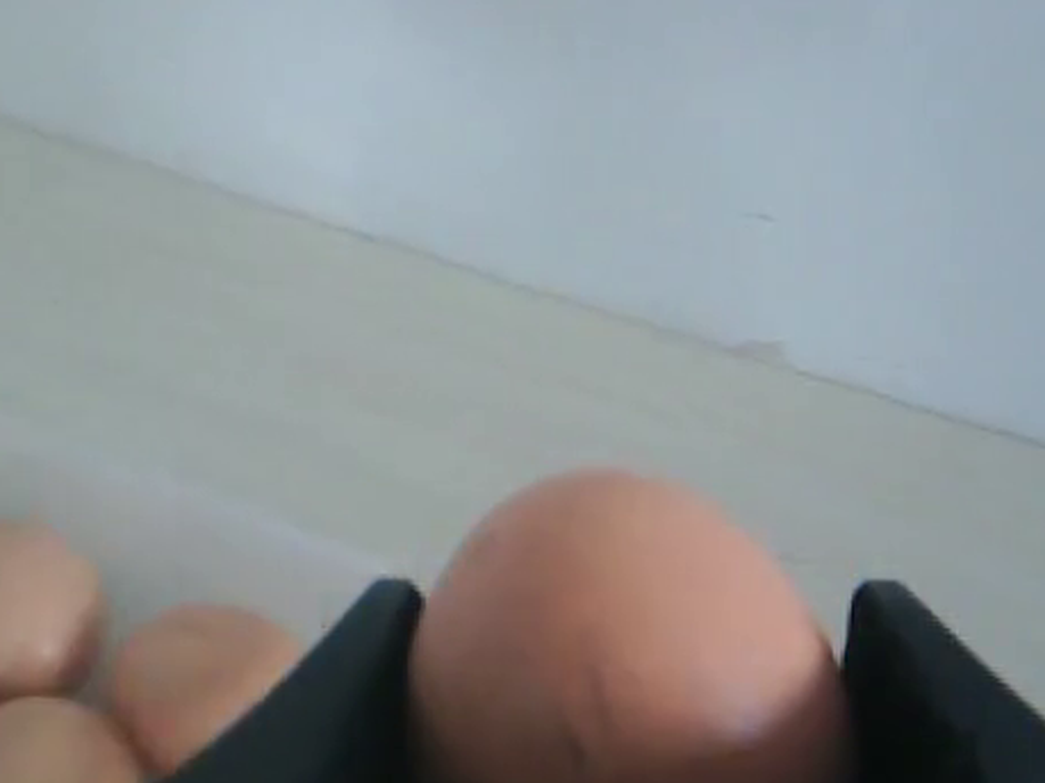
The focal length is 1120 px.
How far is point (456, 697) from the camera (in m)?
0.096
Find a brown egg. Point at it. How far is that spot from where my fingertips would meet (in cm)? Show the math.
Where the fingertips would meet: at (640, 659), depth: about 12.0 cm
Brown egg: at (631, 727), depth: about 9.4 cm
Forward = object depth - fingertip depth = 9.4 - 12.0 = -2.6 cm
Right of the fingertips: about -0.1 cm
Down from the fingertips: about -0.1 cm
Total distance = sqrt(forward^2 + right^2 + down^2) = sqrt((-2.6)^2 + (-0.1)^2 + (-0.1)^2) = 2.6 cm
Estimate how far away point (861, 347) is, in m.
0.464
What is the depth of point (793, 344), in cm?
47.6
